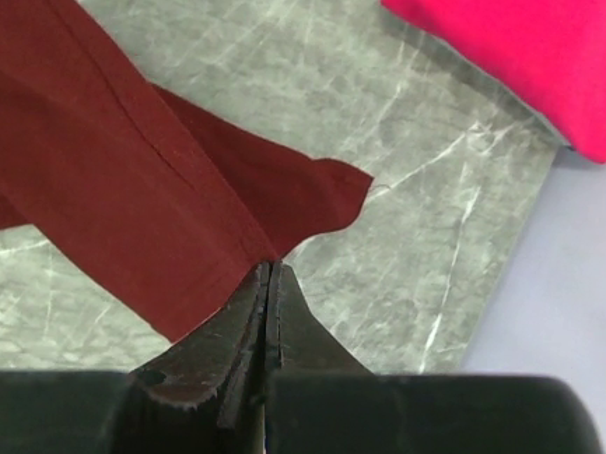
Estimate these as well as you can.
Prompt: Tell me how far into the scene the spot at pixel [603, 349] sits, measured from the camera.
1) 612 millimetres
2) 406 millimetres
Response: 2) 406 millimetres

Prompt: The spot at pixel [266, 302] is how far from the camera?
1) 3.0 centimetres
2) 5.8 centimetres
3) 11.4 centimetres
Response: 3) 11.4 centimetres

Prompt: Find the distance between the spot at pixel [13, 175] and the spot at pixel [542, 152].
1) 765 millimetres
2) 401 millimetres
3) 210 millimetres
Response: 2) 401 millimetres

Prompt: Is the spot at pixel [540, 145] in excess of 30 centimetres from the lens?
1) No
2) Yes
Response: 2) Yes

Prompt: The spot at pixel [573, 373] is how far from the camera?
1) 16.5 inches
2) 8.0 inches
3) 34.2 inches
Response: 1) 16.5 inches

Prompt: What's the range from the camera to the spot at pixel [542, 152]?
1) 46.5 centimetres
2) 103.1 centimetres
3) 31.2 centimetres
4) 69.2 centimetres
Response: 1) 46.5 centimetres

